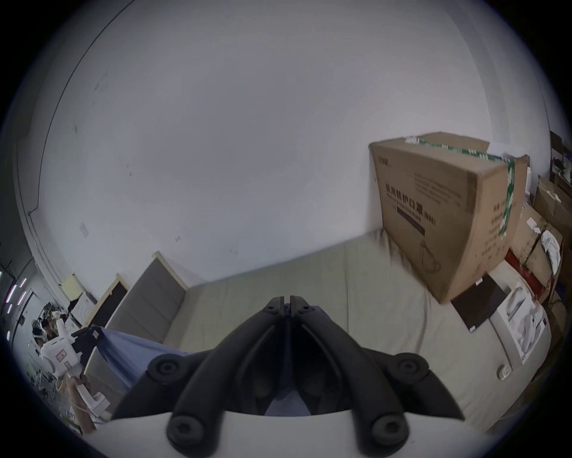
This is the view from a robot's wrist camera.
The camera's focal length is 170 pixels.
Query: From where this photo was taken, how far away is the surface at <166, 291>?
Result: Approximately 957 millimeters.
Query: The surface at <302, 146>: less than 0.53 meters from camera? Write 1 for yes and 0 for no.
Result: 0
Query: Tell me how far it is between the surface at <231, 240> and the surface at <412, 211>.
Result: Approximately 947 millimeters.
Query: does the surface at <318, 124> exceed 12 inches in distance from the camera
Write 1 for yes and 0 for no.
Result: 1
